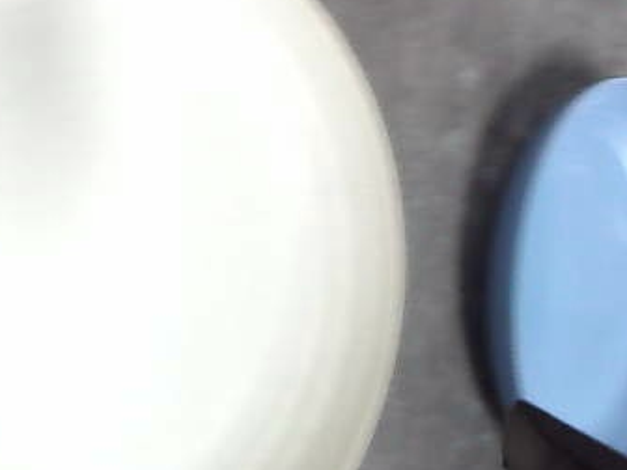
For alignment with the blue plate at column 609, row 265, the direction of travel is right.
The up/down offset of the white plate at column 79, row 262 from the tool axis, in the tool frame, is 2.3 cm down.
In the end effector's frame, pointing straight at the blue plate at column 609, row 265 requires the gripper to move down.
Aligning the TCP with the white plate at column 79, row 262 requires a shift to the left.
